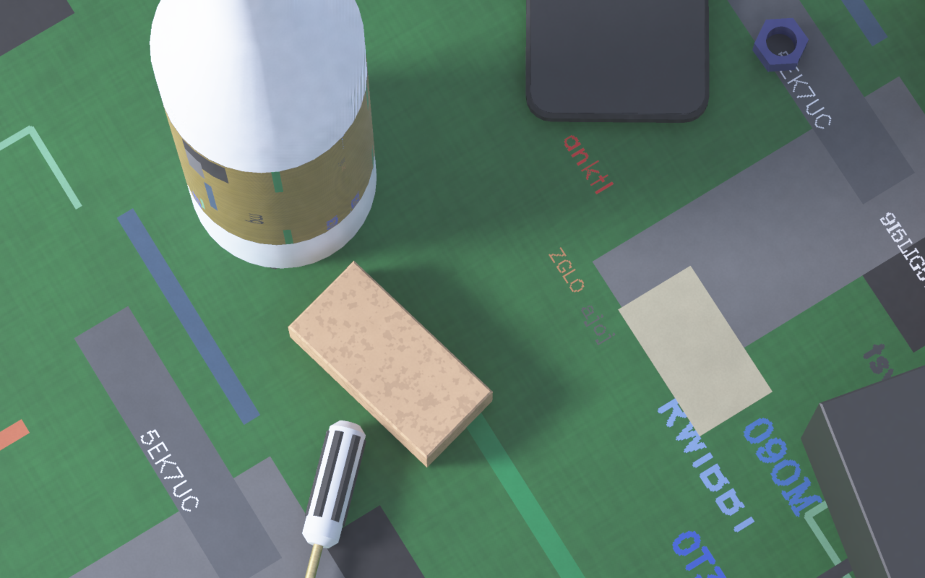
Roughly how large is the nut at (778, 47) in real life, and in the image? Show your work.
Real span ≈ 2.4 cm
Edge pixels: (767, 70), (793, 19)
Span in the image = √((793 − 767)² + (70 − 19)²) = 57 px
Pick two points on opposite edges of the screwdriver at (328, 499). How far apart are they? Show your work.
Real span ≈ 1.6 cm
Edge pixels: (310, 495), (349, 505)
Span in the image = √((349 − 310)² + (505 − 495)²) = 40 px
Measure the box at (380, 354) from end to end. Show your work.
Real span ≈ 7.8 cm
Edge pixels: (319, 296), (462, 431)
Span in the image = √((462 − 319)² + (431 − 296)²) = 197 px
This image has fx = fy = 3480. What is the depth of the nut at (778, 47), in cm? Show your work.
Depth = focal length × real span / span in the image = 3480 × 2.4 / 57 = 146.5 cm
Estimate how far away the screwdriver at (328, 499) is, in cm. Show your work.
Depth = focal length × real span / span in the image = 3480 × 1.6 / 40 = 139.2 cm
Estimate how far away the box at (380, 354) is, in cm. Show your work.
Depth = focal length × real span / span in the image = 3480 × 7.8 / 197 = 137.8 cm
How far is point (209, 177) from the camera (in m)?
1.288
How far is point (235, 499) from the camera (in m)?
1.382
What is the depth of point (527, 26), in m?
1.418
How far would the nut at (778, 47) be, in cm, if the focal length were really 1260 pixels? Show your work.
Depth = focal length × real span / span in the image = 1260 × 2.4 / 57 = 53.1 cm
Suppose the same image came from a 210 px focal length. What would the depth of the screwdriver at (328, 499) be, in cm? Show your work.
Depth = focal length × real span / span in the image = 210 × 1.6 / 40 = 8.4 cm
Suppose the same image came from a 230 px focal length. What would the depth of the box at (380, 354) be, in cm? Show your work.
Depth = focal length × real span / span in the image = 230 × 7.8 / 197 = 9.1 cm
